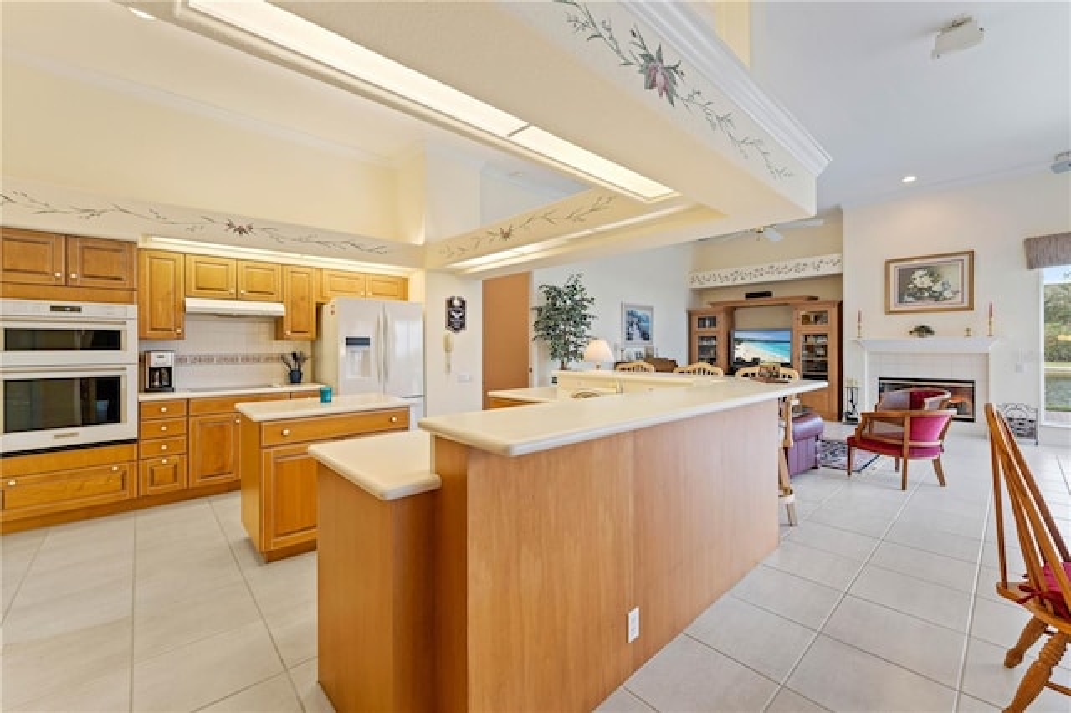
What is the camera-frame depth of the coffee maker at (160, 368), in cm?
380.7
